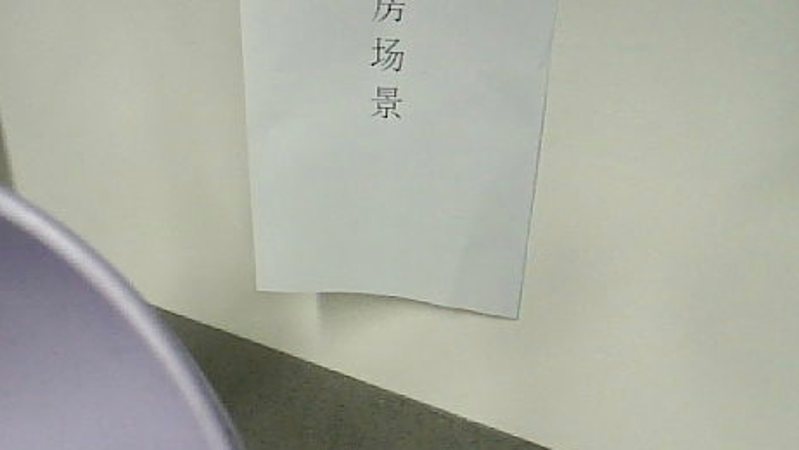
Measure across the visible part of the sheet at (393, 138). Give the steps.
True span ≈ 21.1 cm
Opposite edges: (248, 138), (540, 138)
Span in pixels = 540 − 248 = 292 px
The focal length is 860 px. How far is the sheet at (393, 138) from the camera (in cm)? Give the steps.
Depth = focal length × true span / span in pixels = 860 × 21.1 / 292 = 62.1 cm
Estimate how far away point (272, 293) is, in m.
0.785
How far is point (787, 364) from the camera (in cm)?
52.9
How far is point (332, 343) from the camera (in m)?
0.772
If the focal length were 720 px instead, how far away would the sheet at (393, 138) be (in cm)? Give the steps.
Depth = focal length × true span / span in pixels = 720 × 21.1 / 292 = 52.0 cm
